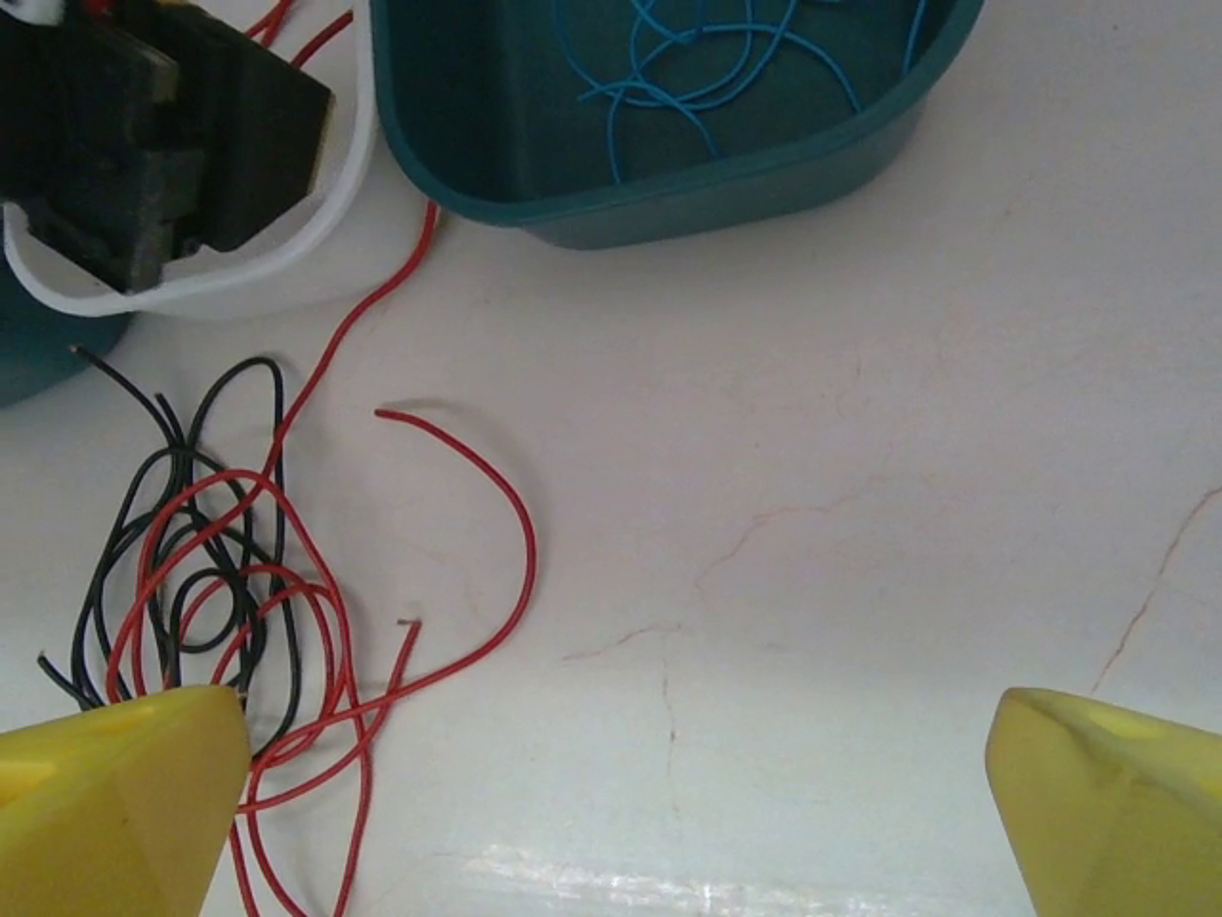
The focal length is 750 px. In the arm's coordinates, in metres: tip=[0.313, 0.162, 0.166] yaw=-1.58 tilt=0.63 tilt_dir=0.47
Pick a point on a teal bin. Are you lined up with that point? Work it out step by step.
Teal bin: pixel (489, 125)
Spot straight below the gripper: (767, 603)
Gap right in the image ≈ -0.092 m
Gap up in the image ≈ 0.164 m
Image right, in the arm's axes = (cos(yaw), sin(yaw)) = (cos(-1.58), sin(-1.58)) = (-0.009, -1.000)
Image up, in the arm's axes = (-sin(yaw), cos(yaw)) = (1.000, -0.009)
Move = gap right × image right + gap up × image up = -0.092 × (-0.009, -1.000) + 0.164 × (1.000, -0.009) = (0.165, 0.091) m
Target = tip + move = (0.313, 0.162) + (0.165, 0.091) = (0.478, 0.253) m
Length of the move = √(0.165² + 0.091²) = 0.188 m
Lined up (within 0.02 m)? 0.188 ≥ 0.02, so no
